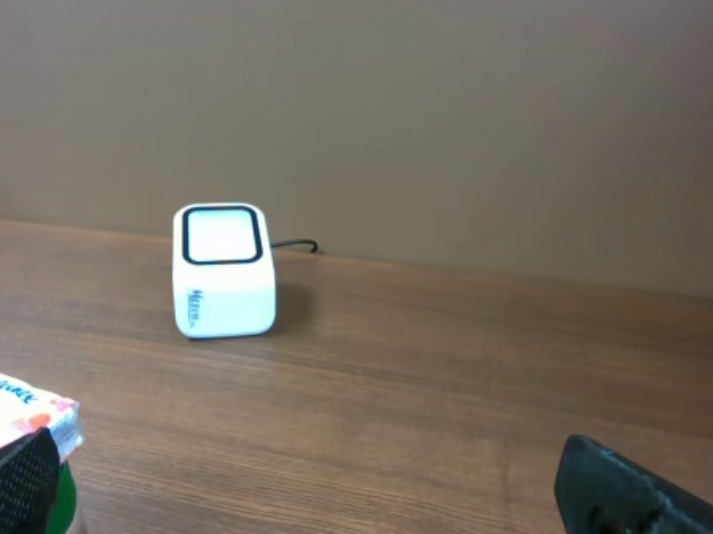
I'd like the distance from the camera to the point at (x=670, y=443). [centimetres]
38.7
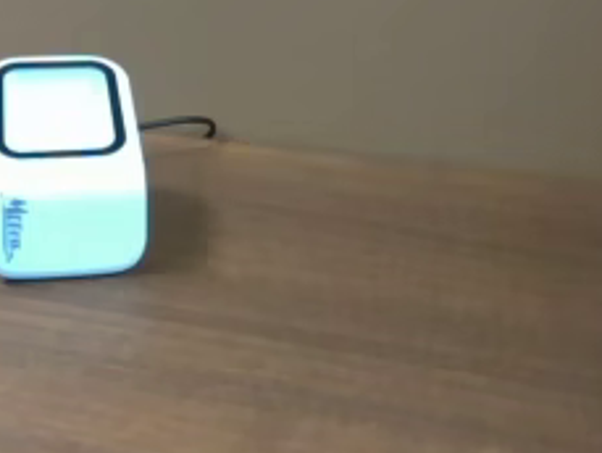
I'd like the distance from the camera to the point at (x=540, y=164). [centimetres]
62.7
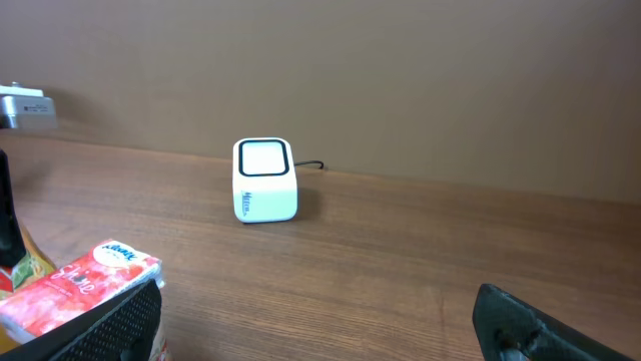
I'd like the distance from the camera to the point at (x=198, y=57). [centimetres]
60.0
